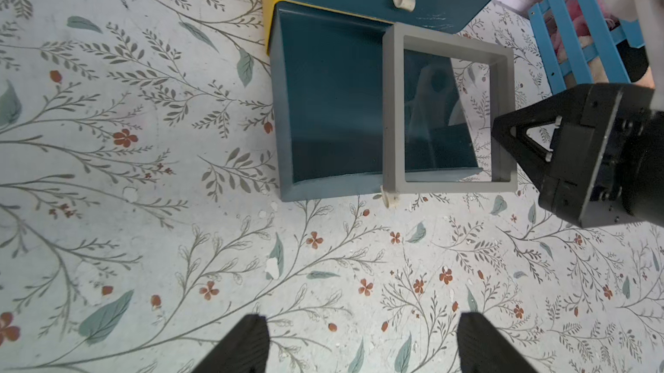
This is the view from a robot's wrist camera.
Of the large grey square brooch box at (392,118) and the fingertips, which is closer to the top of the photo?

the large grey square brooch box at (392,118)

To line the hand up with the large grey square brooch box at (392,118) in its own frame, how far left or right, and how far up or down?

right: 15mm; up: 26mm

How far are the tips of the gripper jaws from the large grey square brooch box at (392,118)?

about 127mm

